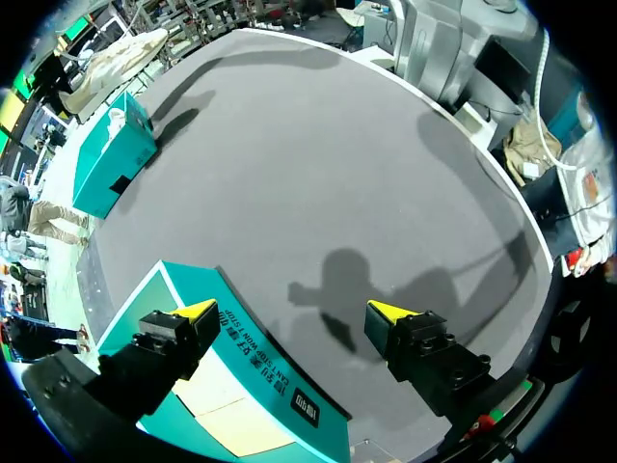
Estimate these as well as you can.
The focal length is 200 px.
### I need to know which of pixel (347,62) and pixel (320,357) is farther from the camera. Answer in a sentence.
Comparing pixel (347,62) with pixel (320,357), the object at greater depth is pixel (347,62).

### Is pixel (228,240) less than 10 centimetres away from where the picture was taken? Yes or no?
No.

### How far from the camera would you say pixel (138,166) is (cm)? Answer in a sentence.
Pixel (138,166) appears at a camera distance of 41.2 centimetres.

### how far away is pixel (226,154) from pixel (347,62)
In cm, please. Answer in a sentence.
Between pixel (347,62) and pixel (226,154), the distance is 44.9 centimetres.

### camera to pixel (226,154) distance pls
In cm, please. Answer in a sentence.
Pixel (226,154) has a depth from the camera of 39.0 centimetres.

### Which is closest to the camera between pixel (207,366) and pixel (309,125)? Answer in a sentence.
The nearer to the camera, of pixel (207,366) and pixel (309,125), is pixel (207,366).

